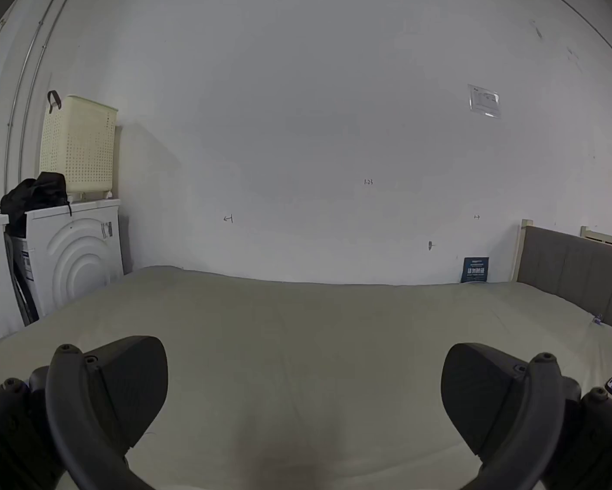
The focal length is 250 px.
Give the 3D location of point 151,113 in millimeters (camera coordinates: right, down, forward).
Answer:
(-812, -667, 992)

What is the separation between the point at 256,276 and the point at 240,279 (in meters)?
0.098

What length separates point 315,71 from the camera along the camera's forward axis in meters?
0.936

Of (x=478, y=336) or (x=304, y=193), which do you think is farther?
(x=304, y=193)

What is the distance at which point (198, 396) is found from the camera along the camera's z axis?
397 millimetres

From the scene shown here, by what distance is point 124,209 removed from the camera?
1104mm

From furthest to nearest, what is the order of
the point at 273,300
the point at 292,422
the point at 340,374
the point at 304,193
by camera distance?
the point at 304,193 → the point at 273,300 → the point at 340,374 → the point at 292,422

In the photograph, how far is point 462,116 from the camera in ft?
3.135

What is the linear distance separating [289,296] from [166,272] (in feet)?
1.974

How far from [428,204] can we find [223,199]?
95.8 centimetres

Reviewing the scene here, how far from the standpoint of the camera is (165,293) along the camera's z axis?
829mm

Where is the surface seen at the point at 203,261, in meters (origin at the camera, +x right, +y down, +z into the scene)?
(-0.502, 0.088, 1.144)

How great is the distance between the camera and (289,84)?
3.128 ft

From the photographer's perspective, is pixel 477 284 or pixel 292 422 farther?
pixel 477 284

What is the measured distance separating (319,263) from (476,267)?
2.760 ft

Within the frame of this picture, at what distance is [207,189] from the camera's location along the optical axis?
106.9 centimetres

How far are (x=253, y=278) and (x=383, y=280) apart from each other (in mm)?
614

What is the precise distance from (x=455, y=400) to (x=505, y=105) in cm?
158.2

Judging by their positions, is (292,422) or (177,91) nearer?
(292,422)

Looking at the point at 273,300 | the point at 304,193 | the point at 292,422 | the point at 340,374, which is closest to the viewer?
the point at 292,422

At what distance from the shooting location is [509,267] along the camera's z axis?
43.30 inches

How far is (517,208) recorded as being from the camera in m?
1.036

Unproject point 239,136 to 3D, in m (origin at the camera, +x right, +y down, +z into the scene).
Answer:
(-0.302, -0.488, 1.012)
